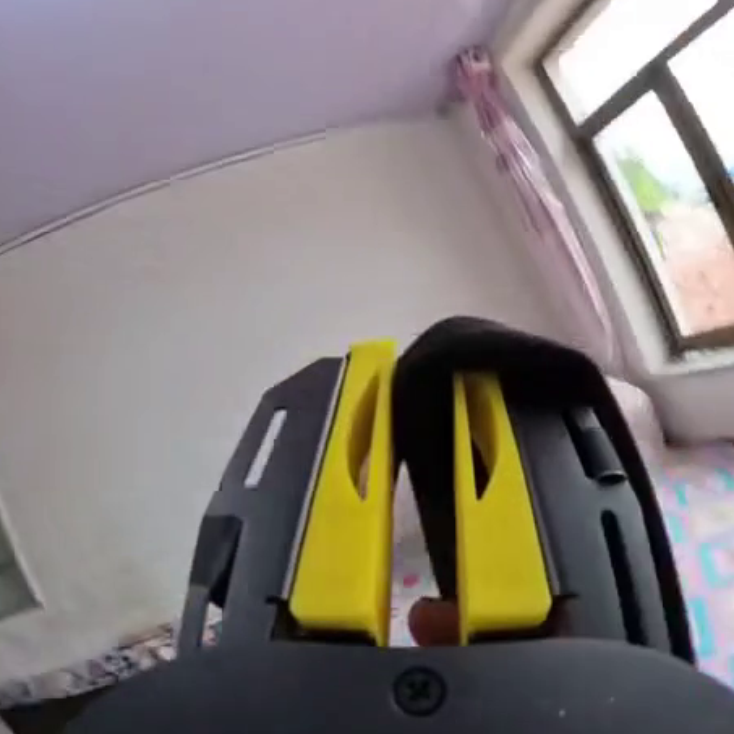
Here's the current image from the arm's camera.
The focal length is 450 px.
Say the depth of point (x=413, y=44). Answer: Estimated at 196.3 centimetres.
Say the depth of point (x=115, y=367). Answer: Estimated at 209.2 centimetres.
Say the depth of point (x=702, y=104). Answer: Estimated at 144.8 centimetres.
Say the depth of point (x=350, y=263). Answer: Estimated at 233.3 centimetres.
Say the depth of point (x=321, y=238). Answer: Estimated at 232.8 centimetres.
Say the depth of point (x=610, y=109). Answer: Estimated at 183.6 centimetres.
